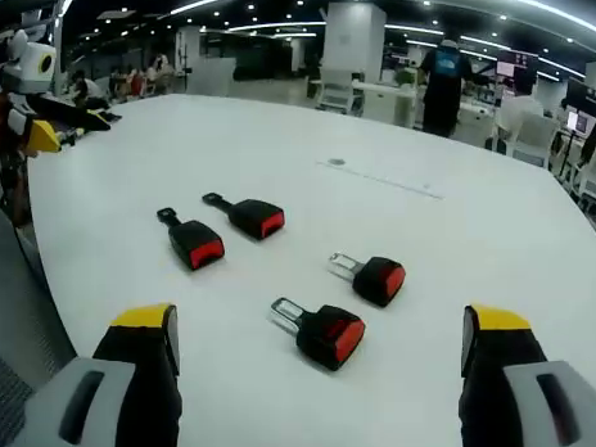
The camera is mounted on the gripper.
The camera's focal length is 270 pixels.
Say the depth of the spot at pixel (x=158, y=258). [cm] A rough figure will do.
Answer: 31 cm
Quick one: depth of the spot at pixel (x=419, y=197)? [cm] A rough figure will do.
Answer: 48 cm
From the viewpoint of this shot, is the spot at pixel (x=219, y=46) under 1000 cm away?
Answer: yes
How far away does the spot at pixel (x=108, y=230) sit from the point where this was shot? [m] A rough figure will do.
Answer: 0.35 m
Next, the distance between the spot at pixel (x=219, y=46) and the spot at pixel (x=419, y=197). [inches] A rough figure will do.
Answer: 250 in
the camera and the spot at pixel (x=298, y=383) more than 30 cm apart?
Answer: no
